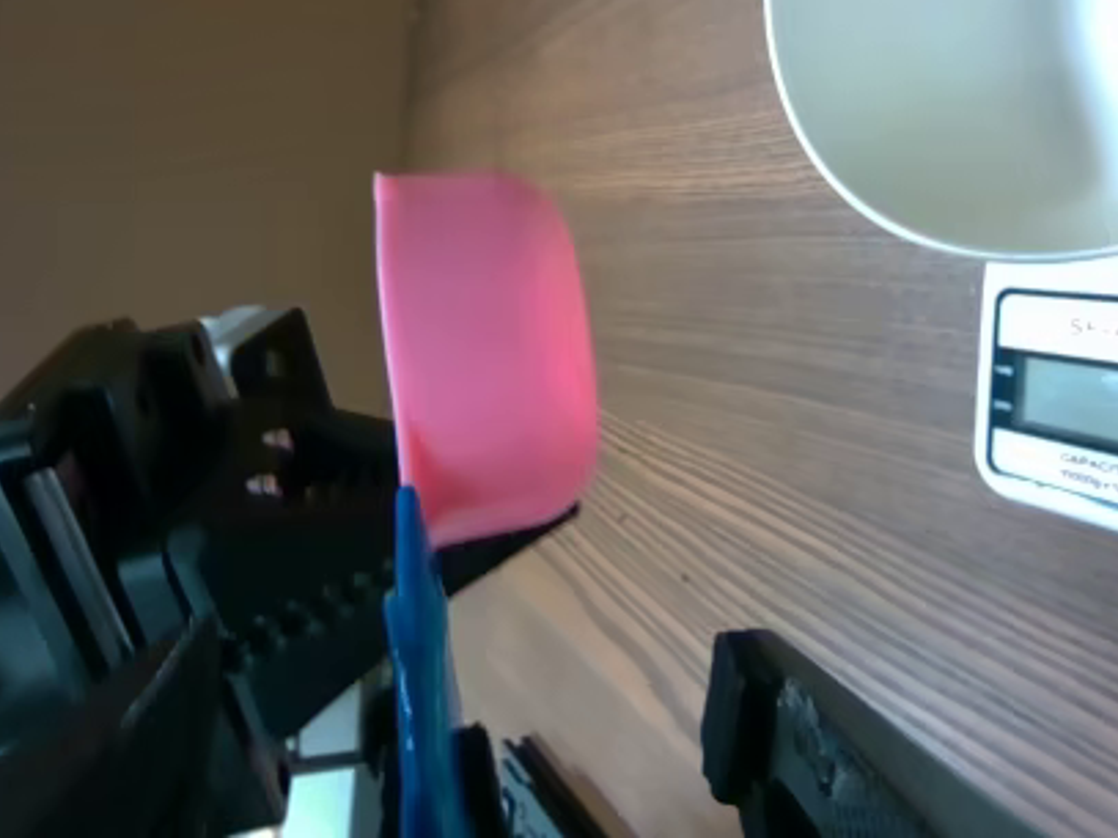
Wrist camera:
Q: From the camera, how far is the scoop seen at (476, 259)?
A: 6.0 inches.
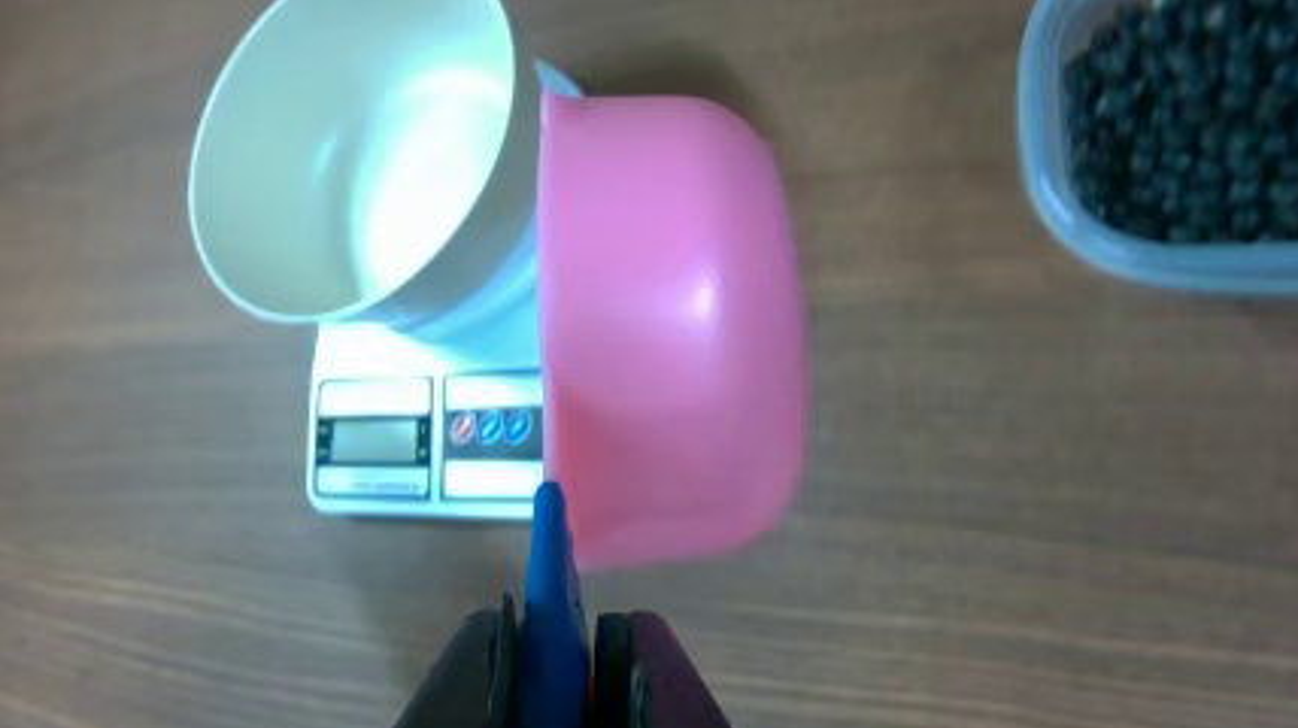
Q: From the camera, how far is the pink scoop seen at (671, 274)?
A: 4.5 inches.
